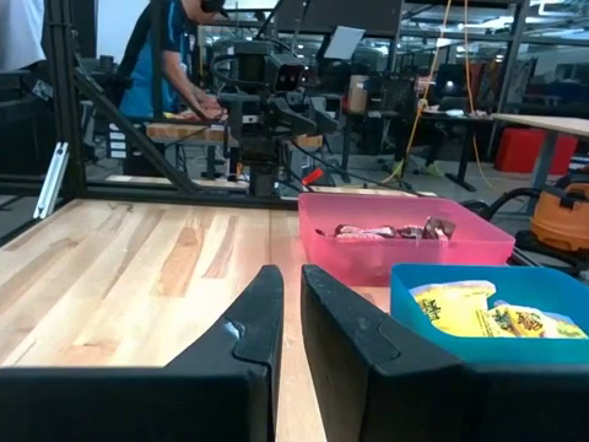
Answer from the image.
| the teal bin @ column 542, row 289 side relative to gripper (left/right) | right |
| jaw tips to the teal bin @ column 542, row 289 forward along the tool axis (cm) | 26.7 |
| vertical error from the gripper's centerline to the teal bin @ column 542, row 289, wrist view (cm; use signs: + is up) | -15.8 |
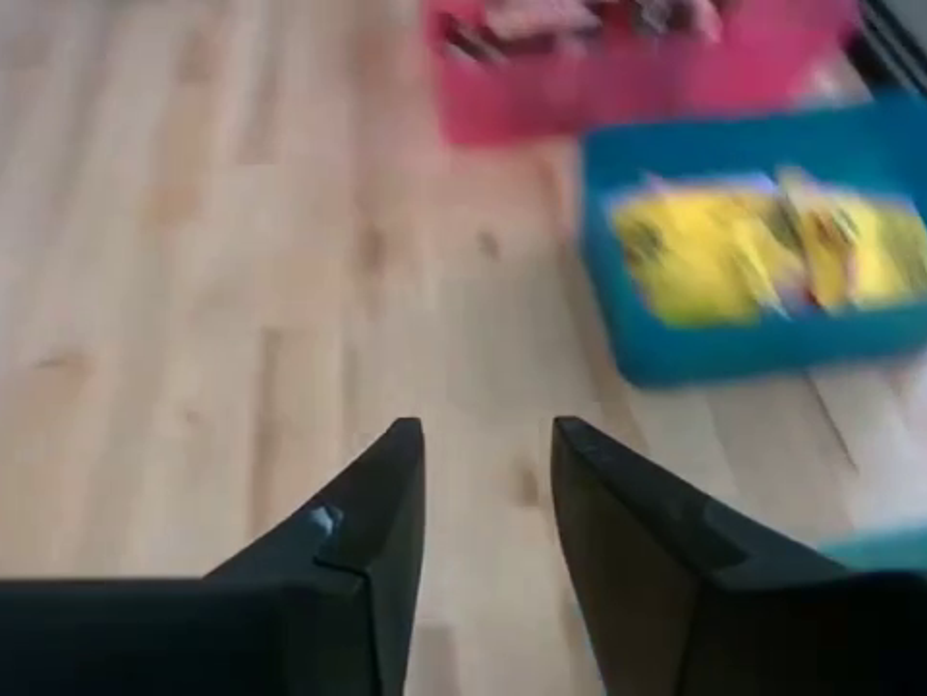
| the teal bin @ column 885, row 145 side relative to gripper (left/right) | right |
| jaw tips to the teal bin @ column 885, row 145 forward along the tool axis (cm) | 25.1 |
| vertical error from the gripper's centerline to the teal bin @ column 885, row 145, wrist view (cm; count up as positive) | +3.9 |
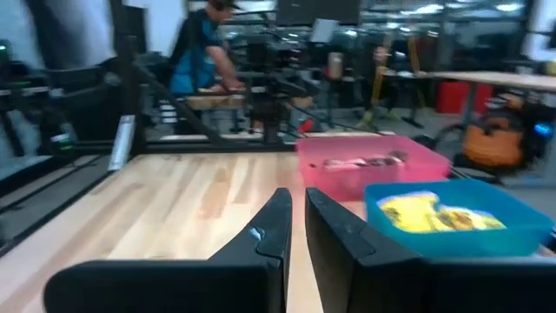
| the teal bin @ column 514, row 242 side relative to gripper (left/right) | right |
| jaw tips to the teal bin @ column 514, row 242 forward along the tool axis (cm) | 16.3 |
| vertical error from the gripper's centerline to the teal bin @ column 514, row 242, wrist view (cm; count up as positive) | -14.5 |
